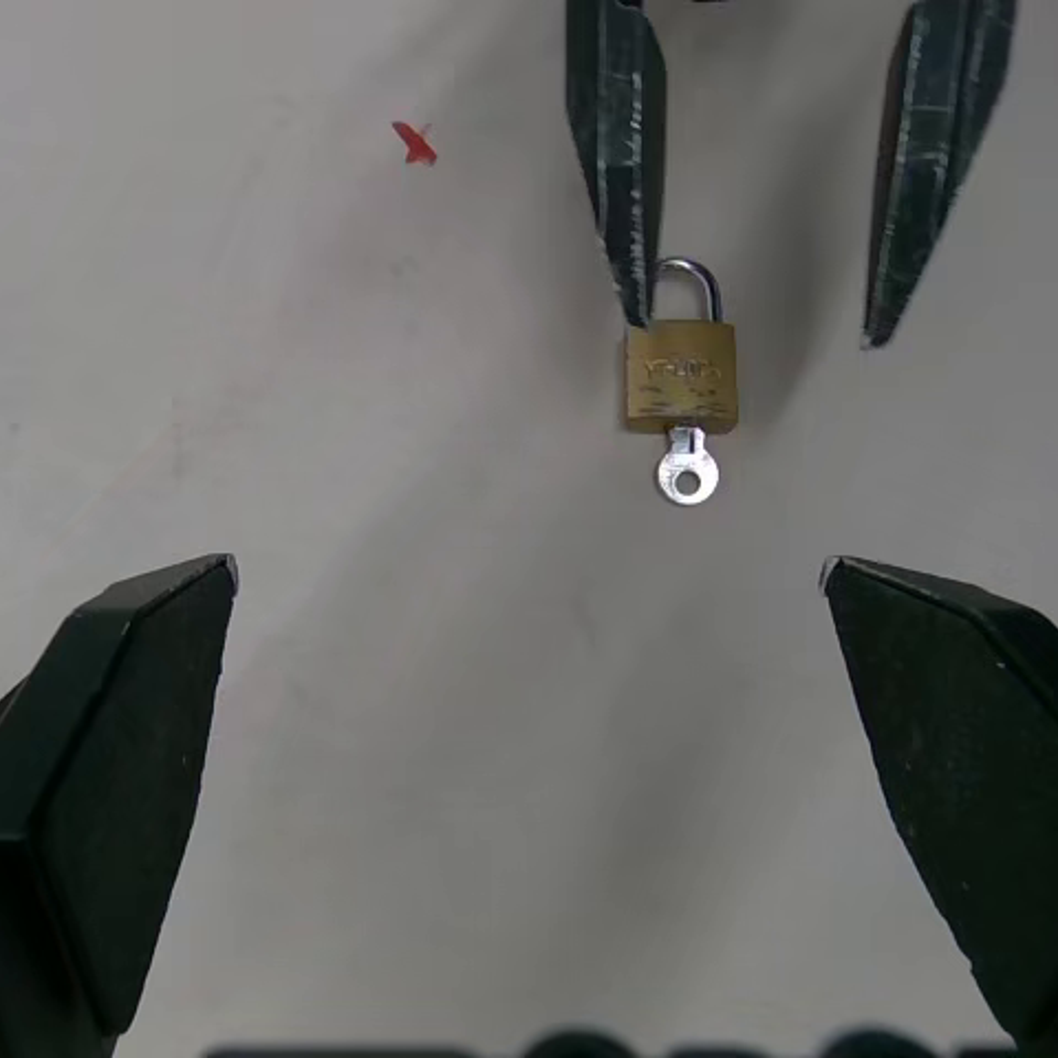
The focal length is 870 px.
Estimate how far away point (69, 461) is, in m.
0.20
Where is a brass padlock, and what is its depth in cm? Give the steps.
Pixel: (682, 362)
Endpoints: (624, 381), (735, 381)
Apparent size = 735 - 624 = 111 px
Real size: about 2.2 cm
Distance = focal length * real size / apparent size = 870 * 2.2 / 111 = 17.2 cm
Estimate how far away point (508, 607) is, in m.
0.18
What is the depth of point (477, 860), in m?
0.17
